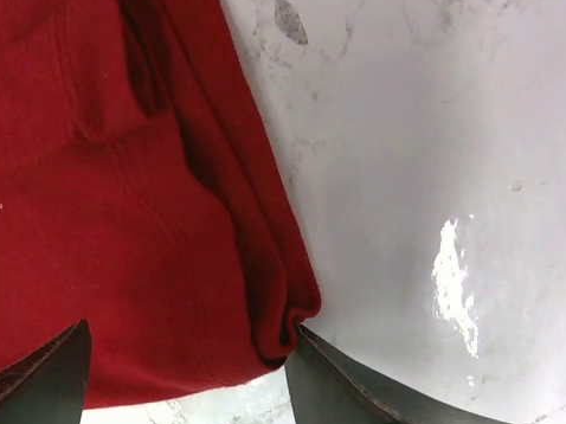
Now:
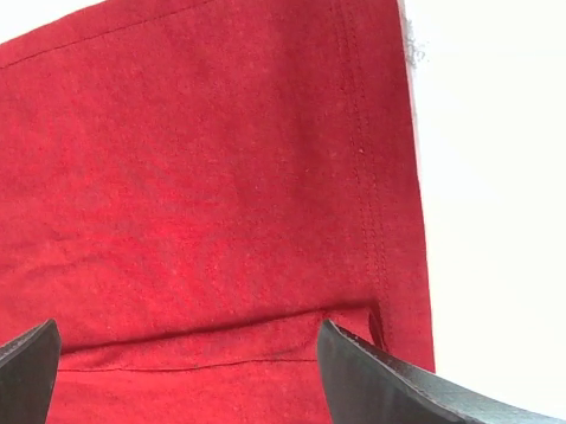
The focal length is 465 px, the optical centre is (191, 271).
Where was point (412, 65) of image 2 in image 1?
out of view
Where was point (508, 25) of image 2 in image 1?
out of view
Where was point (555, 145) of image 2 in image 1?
out of view
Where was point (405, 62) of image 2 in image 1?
out of view
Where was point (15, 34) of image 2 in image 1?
out of view
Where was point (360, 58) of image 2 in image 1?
out of view
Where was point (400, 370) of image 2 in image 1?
on the gripper
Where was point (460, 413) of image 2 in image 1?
on the gripper
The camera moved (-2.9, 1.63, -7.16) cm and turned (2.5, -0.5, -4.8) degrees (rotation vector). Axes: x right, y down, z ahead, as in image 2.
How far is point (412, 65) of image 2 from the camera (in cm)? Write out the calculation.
In image 1: out of view, so can't triangulate
Estimated depth ≈ 18.1 cm
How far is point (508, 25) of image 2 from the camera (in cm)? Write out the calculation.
In image 1: out of view, so can't triangulate
Estimated depth ≈ 16.8 cm
